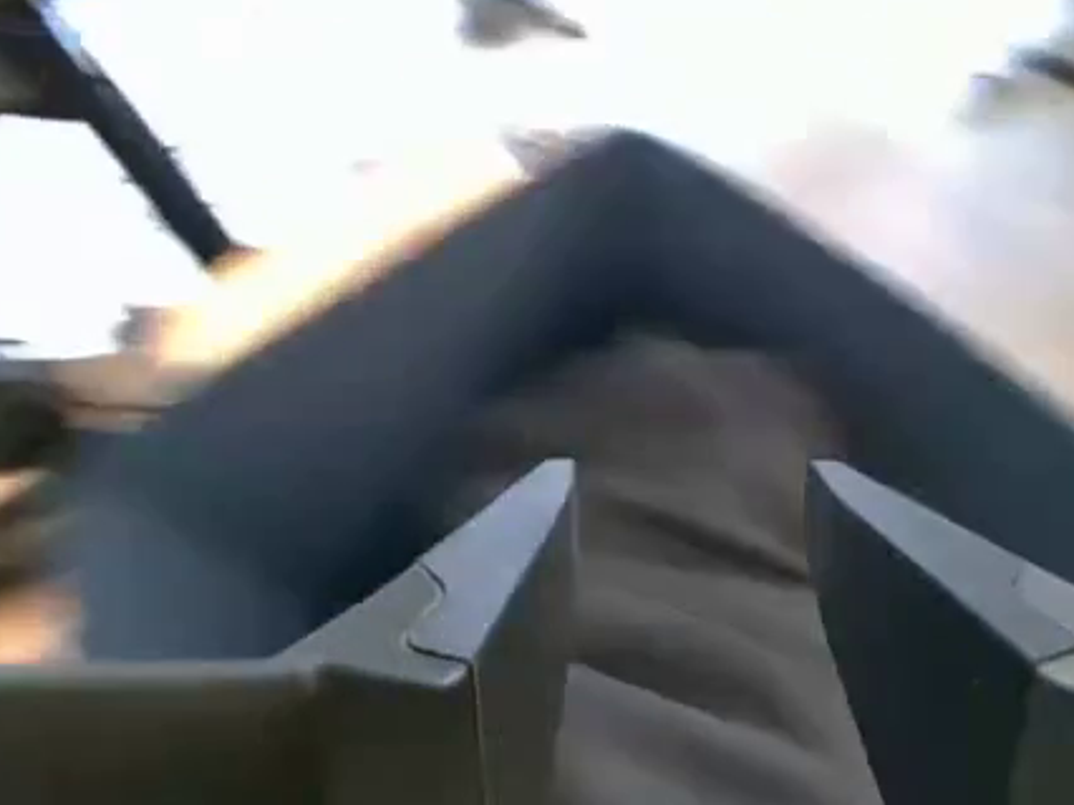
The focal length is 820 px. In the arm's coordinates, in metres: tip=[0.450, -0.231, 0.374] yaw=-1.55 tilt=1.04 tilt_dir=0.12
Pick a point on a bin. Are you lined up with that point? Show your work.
Bin: at (1009, 465)
Spot straight below the gripper: (747, 763)
Offset right in the image ≈ 0.094 m
Offset up in the image ≈ 0.084 m
Image right, in the arm's axes = (cos(yaw), sin(yaw)) = (cos(-1.55), sin(-1.55)) = (0.021, -1.000)
Image up, in the arm's axes = (-sin(yaw), cos(yaw)) = (1.000, 0.021)
Move = offset right · image right + offset up · image up = 0.094 · (0.021, -1.000) + 0.084 · (1.000, 0.021) = (0.086, -0.092) m
New position = tip + move = (0.450, -0.231) + (0.086, -0.092) = (0.536, -0.323) m
Distance to move = √(0.086² + (-0.092)²) = 0.126 m
Lined up (within 0.02 m)? 0.126 ≥ 0.02, so no
